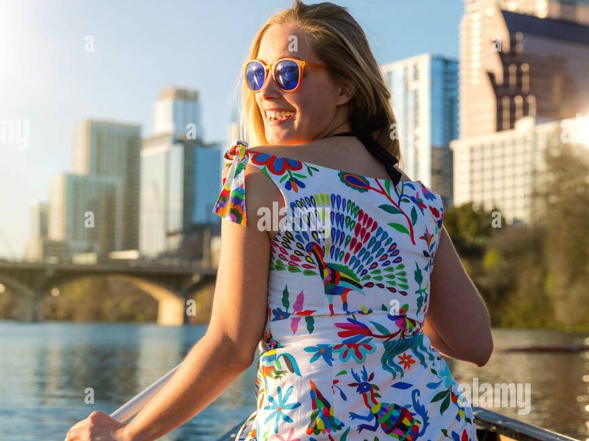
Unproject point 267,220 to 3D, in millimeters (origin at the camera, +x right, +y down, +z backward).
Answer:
(-48, 0, -1532)

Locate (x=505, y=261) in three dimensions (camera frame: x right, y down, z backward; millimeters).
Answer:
(9465, 1831, -39311)

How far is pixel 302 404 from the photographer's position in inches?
58.8

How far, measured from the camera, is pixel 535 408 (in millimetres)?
13011

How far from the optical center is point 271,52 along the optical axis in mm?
1767

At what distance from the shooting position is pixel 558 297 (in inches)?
1356

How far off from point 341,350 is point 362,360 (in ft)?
0.13

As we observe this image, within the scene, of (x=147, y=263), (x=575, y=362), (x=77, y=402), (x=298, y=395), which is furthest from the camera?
(x=147, y=263)

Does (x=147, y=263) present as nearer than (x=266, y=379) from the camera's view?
No

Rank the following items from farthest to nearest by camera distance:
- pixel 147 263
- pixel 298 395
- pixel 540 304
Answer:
1. pixel 147 263
2. pixel 540 304
3. pixel 298 395

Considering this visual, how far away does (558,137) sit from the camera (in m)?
37.6

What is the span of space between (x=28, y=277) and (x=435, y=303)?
52.5 meters

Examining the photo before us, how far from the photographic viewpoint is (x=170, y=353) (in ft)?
93.9

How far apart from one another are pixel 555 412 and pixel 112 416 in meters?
11.7

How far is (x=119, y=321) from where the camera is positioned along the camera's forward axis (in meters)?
75.1

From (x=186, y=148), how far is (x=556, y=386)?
2213 inches

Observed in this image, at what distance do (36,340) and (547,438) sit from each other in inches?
1474

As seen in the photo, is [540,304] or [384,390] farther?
[540,304]

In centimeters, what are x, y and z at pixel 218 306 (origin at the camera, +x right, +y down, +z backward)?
(-14, 16, -157)

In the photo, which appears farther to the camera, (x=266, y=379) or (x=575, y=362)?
(x=575, y=362)

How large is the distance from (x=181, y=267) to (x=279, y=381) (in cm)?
5270

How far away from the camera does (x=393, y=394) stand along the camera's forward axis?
151 cm

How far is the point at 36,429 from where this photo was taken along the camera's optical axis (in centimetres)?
1165
